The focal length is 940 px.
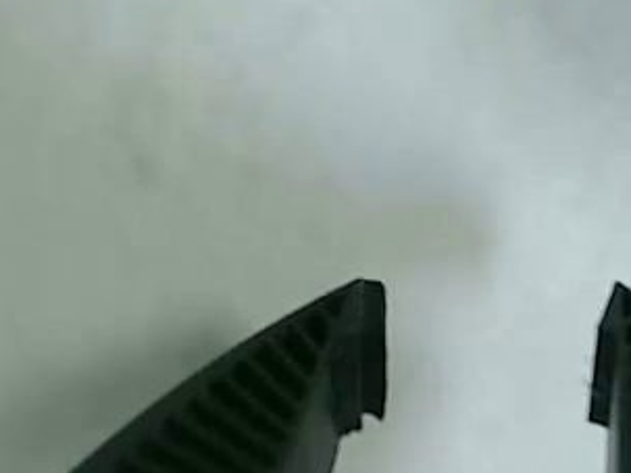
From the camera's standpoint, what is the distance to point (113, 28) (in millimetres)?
141

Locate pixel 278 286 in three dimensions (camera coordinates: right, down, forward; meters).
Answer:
(-0.005, 0.007, 0.142)

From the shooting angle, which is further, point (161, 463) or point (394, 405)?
point (394, 405)

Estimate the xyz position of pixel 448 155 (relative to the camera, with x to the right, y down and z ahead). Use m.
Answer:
(0.021, -0.013, 0.144)

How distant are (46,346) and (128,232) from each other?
19mm

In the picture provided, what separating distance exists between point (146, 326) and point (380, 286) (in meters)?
0.035

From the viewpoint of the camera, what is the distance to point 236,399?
10.8cm

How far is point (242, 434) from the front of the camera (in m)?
0.103

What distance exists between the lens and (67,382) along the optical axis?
5.48 inches

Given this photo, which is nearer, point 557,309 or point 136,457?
point 136,457

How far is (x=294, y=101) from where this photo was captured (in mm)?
143

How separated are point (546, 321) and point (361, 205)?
3.4 centimetres

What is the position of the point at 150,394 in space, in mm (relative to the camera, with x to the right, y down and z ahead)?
(-23, 22, 140)

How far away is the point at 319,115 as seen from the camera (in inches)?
5.63

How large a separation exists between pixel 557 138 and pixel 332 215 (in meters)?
0.038

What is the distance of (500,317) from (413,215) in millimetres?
21

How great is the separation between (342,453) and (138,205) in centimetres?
4.7

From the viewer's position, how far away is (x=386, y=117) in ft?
0.471

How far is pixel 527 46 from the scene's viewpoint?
146mm

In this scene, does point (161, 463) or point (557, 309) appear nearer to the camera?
point (161, 463)

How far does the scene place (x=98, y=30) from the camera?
14.1 cm
